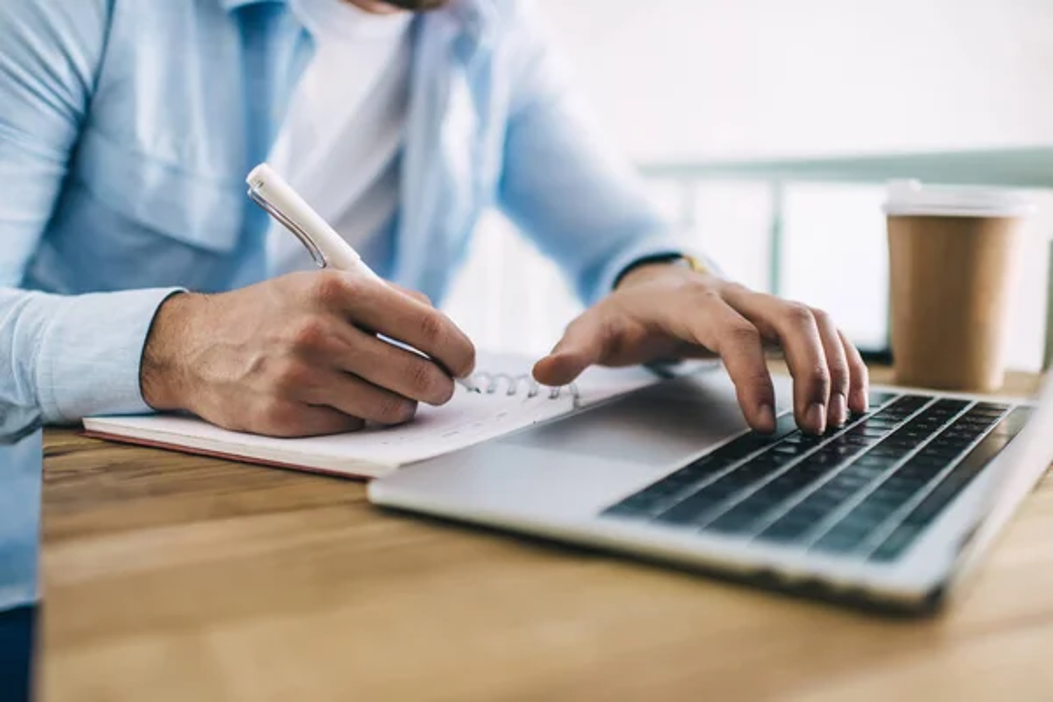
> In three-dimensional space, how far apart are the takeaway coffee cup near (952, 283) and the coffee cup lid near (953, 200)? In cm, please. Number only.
4.8
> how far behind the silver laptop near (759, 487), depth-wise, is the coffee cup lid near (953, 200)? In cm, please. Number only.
28.0
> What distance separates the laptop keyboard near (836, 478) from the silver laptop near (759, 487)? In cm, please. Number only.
3.6
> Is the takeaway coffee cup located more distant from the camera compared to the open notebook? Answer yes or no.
Yes.
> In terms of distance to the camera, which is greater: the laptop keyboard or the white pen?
white pen
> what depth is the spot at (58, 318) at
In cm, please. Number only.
69.7
